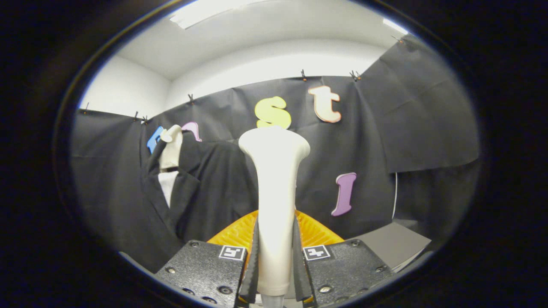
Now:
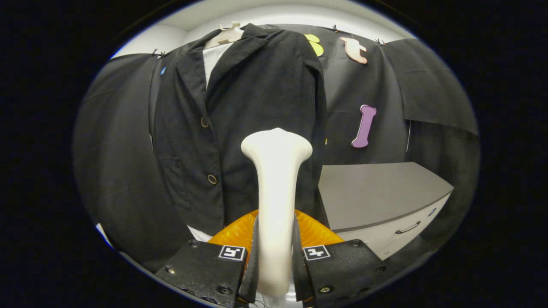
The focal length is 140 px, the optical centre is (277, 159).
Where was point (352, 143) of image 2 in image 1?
[333, 213]
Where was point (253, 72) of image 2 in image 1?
[194, 215]
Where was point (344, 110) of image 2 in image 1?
[319, 188]
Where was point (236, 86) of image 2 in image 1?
[187, 226]
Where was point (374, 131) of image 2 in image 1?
[356, 194]
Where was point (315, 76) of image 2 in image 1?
hidden
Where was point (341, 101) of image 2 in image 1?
[314, 176]
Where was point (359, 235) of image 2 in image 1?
out of view
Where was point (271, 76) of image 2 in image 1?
[208, 221]
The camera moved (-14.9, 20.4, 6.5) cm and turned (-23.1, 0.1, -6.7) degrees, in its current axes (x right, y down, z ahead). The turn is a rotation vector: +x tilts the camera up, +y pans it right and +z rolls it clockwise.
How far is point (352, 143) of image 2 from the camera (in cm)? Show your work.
Match in image 1: (333, 213)
Lens distortion: too large to triangulate
Depth by eye ≈ 75.3 cm
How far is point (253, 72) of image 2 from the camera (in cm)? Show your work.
Match in image 1: (194, 215)
Lens distortion: too large to triangulate
Depth by eye ≈ 21.7 cm
